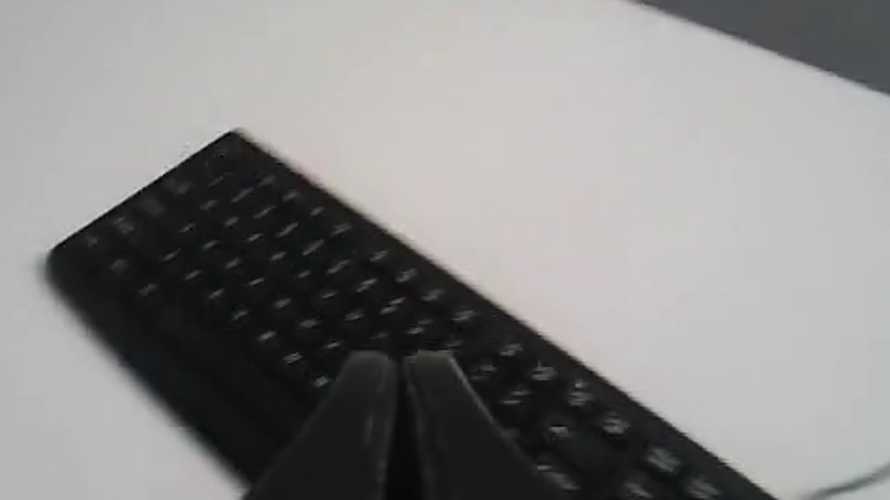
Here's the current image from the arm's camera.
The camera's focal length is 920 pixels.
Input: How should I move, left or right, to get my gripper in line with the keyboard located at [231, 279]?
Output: Left.
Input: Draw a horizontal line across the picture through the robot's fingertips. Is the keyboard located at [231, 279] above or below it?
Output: Above.
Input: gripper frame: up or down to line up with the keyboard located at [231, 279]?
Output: Down.
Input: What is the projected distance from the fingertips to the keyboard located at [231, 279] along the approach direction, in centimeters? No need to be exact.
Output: 33 cm.
